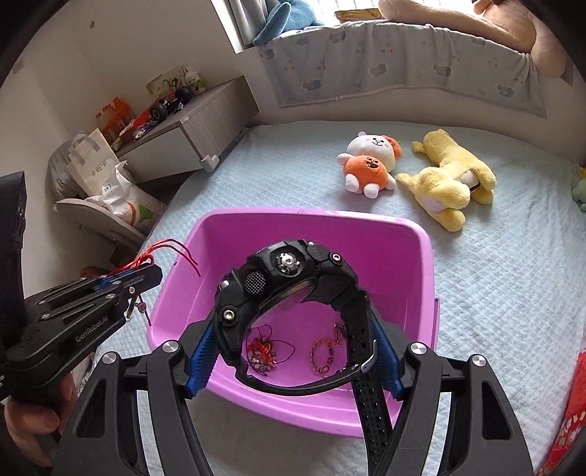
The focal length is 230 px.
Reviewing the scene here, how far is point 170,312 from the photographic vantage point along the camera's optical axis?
30.7 cm

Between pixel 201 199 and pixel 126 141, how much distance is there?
58.6cm

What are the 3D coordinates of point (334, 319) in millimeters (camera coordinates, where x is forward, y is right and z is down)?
(400, 74, 129)

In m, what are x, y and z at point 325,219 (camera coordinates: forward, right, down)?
(0.300, 0.042, -0.042)

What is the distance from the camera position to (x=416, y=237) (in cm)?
24.6

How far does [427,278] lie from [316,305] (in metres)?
0.24

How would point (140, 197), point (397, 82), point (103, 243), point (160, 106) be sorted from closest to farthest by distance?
1. point (397, 82)
2. point (160, 106)
3. point (140, 197)
4. point (103, 243)

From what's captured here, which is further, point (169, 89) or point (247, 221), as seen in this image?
point (169, 89)

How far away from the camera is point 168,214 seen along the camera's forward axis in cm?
73.3

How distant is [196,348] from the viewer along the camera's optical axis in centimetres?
8.0

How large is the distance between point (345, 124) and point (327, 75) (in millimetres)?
213

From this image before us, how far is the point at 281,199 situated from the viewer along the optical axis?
24.00 inches

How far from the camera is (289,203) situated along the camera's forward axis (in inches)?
23.30

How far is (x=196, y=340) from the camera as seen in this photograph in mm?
83

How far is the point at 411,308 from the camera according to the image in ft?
0.79

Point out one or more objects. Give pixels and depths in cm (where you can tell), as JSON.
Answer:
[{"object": "braided chain bracelet", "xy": [324, 355]}, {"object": "black sport watch", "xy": [289, 282], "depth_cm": 9.3}]

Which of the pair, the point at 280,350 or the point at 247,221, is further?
the point at 280,350

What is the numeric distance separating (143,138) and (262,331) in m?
0.81
